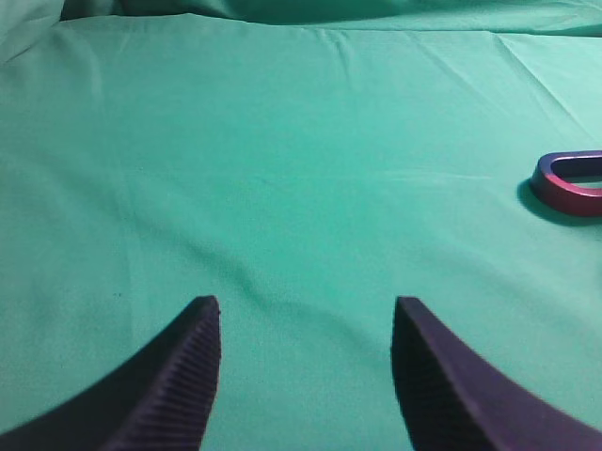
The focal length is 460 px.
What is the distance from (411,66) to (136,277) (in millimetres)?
367

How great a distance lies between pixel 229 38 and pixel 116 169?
26.5 centimetres

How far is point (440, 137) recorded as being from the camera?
390 millimetres

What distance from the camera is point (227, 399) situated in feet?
0.688

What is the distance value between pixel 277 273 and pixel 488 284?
121 mm

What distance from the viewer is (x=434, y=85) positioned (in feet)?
1.514

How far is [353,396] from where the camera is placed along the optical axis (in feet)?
0.698

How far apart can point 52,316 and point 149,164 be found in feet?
0.452

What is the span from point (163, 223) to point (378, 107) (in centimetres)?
22.9

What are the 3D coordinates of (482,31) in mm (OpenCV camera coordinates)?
(224, -221, 577)

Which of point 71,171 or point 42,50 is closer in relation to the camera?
point 71,171

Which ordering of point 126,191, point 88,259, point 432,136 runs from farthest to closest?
point 432,136, point 126,191, point 88,259

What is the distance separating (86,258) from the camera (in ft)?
0.885

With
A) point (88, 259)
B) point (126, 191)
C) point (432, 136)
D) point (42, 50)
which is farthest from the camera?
point (42, 50)

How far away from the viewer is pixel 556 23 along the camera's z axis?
0.591m

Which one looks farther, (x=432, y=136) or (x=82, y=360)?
(x=432, y=136)

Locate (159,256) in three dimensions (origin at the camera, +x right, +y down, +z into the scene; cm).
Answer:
(-8.4, 2.7, 27.4)

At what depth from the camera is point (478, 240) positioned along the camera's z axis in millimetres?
294

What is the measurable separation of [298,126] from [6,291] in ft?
0.795

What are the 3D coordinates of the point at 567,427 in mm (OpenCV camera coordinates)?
(38, 31, 67)

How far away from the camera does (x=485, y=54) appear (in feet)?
1.709

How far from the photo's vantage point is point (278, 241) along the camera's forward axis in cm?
28.7

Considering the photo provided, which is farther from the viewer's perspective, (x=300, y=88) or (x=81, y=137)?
(x=300, y=88)
